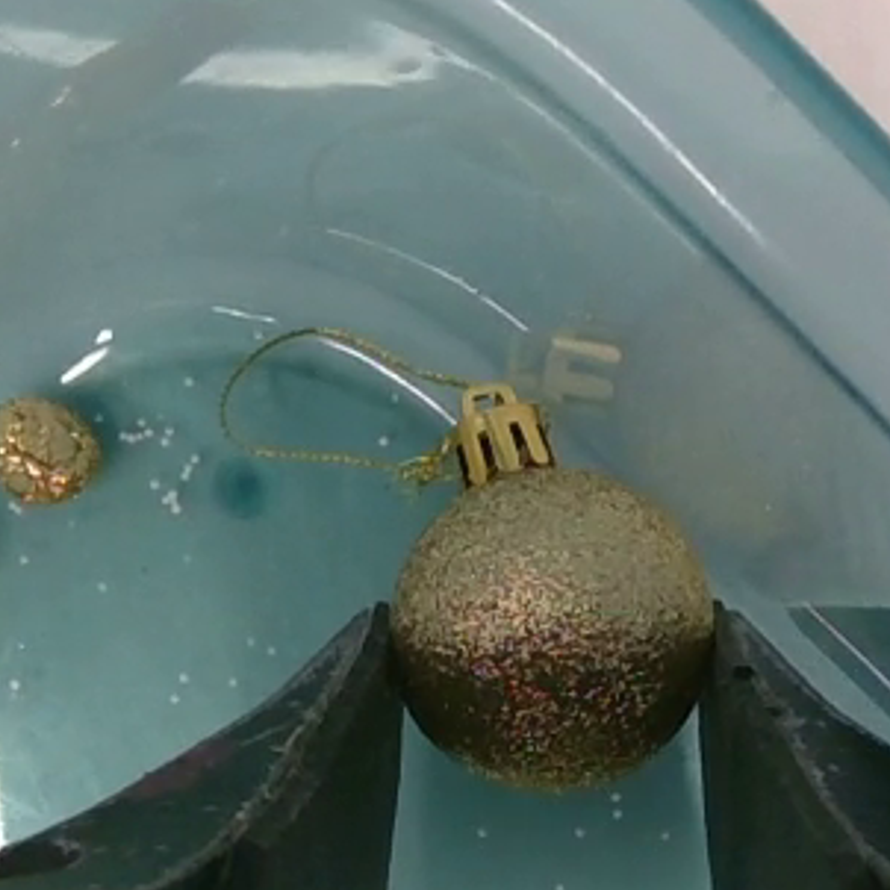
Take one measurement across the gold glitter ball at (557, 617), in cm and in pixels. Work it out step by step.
Physical size ≈ 3.5 cm
Endpoints: (481, 771), (623, 487)
Size in pixels = √((623 − 481)² + (771 − 487)²) = 318 px
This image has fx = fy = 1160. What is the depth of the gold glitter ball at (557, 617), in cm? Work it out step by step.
Distance from the camera = focal length × physical size / size in pixels = 1160 × 3.5 / 318 = 12.8 cm
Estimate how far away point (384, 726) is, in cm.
10.3
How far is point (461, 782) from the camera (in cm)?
15.1
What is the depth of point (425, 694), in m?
0.123
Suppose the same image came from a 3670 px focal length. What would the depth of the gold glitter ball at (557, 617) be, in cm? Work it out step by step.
Distance from the camera = focal length × physical size / size in pixels = 3670 × 3.5 / 318 = 40.4 cm
